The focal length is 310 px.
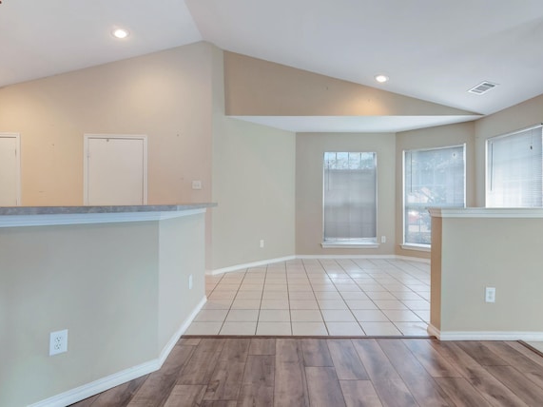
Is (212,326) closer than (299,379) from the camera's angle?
No

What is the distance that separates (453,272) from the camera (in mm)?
2352

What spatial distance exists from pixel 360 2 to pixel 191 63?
2455 millimetres

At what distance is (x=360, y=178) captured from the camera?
18.3 ft

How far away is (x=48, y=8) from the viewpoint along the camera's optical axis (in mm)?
3188

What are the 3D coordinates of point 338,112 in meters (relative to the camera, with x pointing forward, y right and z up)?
(4.43, 0.97, 1.31)

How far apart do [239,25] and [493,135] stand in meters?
3.77

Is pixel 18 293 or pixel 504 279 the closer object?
pixel 18 293

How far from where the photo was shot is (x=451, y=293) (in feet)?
7.72

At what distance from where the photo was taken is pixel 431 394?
1.72m

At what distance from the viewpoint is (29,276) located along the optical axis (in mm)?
1574

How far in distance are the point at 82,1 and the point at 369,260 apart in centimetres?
524

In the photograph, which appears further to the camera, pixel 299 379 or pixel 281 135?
pixel 281 135

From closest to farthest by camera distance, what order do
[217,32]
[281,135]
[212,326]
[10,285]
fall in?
[10,285], [212,326], [217,32], [281,135]

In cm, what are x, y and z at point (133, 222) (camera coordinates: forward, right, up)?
(192, -84, -12)

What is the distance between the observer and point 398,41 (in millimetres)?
3189

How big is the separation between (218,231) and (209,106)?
175cm

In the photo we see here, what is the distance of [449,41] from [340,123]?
6.32ft

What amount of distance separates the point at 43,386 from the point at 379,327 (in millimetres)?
2304

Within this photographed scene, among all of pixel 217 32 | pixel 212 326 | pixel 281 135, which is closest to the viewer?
pixel 212 326

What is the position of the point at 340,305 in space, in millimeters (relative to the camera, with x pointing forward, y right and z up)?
(3134, 713, -1044)

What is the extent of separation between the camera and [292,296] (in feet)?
11.3

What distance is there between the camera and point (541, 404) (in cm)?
161
